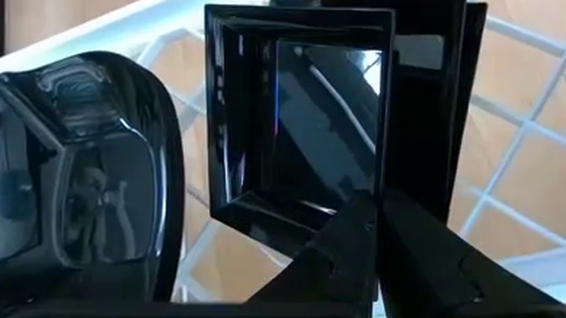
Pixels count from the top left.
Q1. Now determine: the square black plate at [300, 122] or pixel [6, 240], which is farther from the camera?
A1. pixel [6, 240]

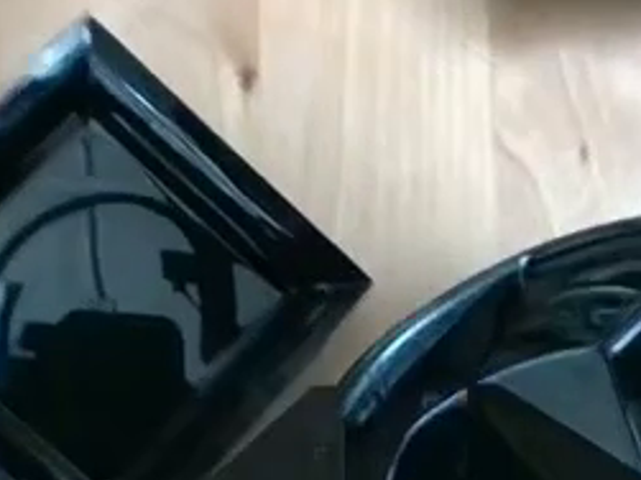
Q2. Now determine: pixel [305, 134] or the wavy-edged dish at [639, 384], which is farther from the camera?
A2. pixel [305, 134]

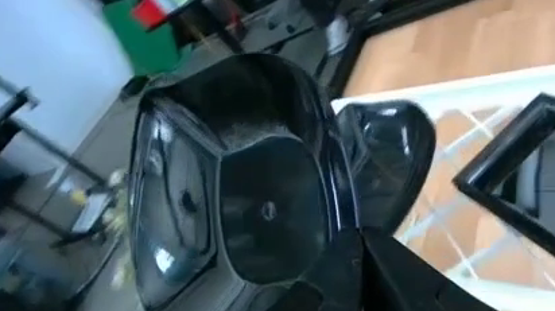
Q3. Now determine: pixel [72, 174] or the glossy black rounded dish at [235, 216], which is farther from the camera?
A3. pixel [72, 174]

